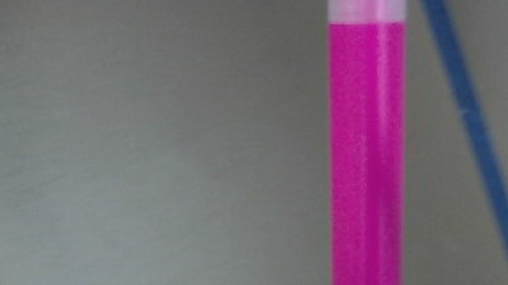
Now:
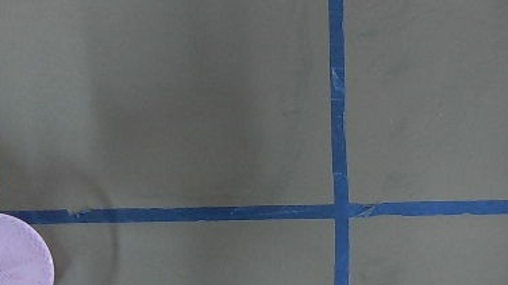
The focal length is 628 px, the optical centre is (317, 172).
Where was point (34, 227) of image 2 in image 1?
out of view
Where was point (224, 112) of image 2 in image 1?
out of view
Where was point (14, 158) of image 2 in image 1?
out of view
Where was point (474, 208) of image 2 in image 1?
out of view
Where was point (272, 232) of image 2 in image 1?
out of view
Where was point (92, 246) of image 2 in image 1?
out of view
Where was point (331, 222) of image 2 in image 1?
out of view
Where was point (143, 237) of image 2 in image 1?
out of view
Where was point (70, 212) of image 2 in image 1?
out of view
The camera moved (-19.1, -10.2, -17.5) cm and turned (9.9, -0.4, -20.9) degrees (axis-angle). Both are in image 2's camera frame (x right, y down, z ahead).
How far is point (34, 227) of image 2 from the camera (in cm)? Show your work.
In image 1: out of view, so can't triangulate
Estimated depth ≈ 44.3 cm
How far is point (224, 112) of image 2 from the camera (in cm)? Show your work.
In image 1: out of view, so can't triangulate
Estimated depth ≈ 43.2 cm
